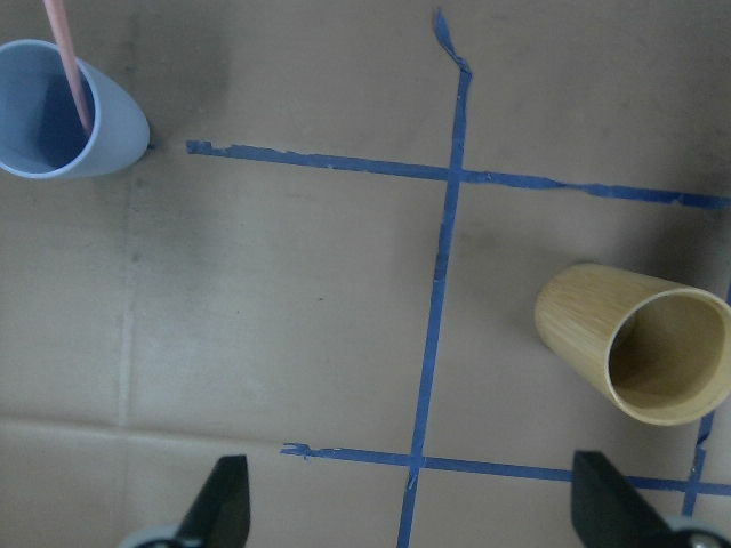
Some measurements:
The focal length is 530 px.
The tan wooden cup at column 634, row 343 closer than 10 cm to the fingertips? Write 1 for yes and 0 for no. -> 0
